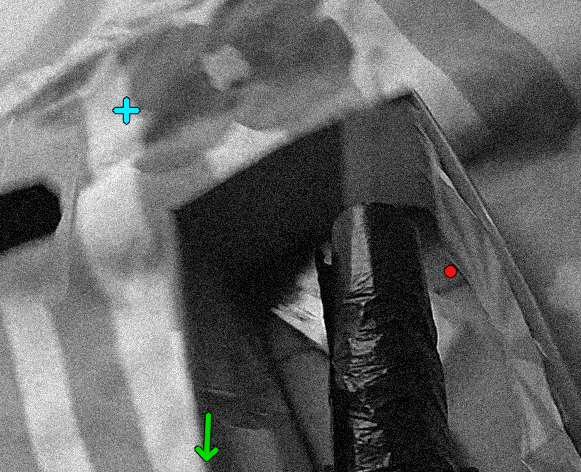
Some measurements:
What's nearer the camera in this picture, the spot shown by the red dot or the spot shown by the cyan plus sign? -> spot shown by the red dot
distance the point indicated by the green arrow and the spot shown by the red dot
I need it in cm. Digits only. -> 19.7
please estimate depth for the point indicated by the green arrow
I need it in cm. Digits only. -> 21.2
